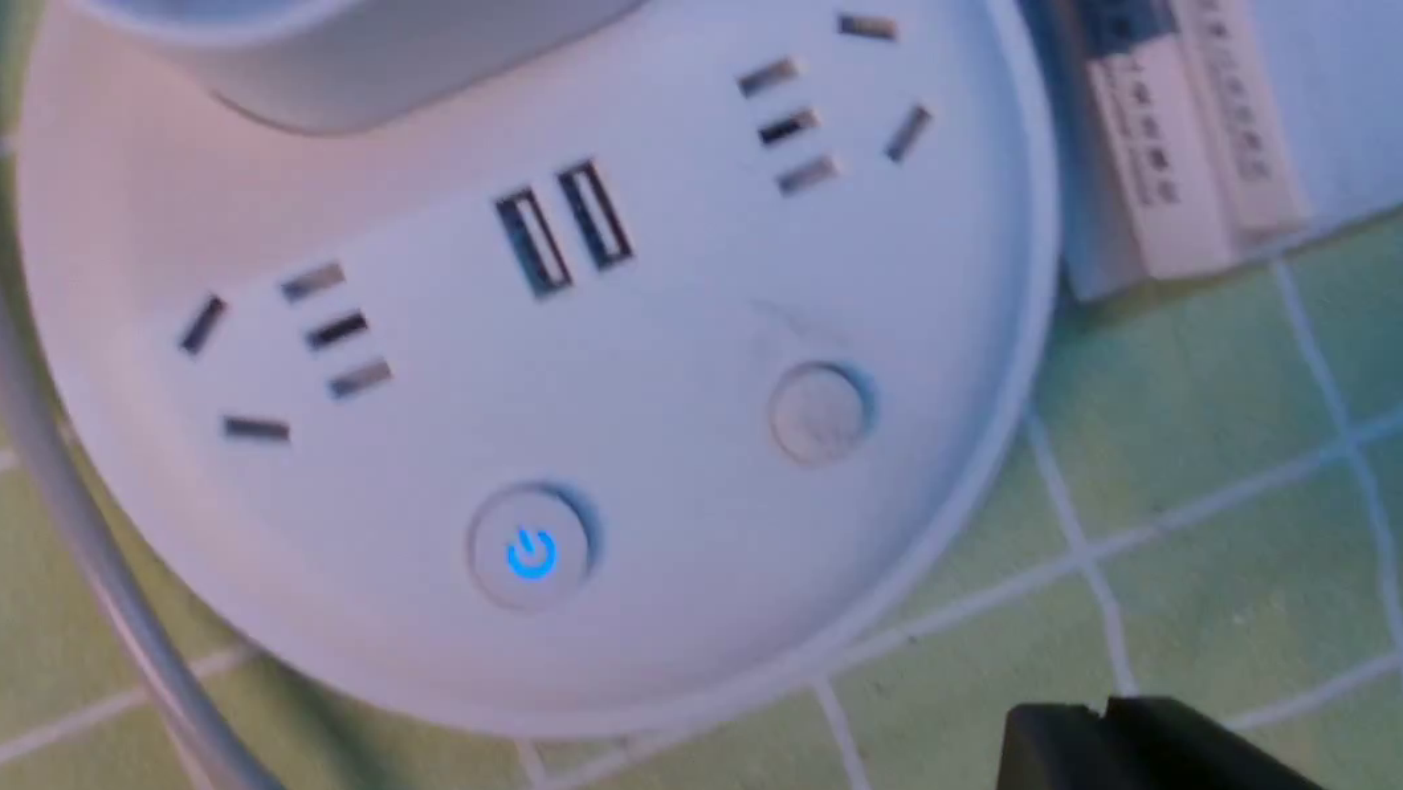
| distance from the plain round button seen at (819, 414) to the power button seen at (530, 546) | 1.6 in |
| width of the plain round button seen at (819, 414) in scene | 0.5 in |
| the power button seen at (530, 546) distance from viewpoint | 6.1 in |
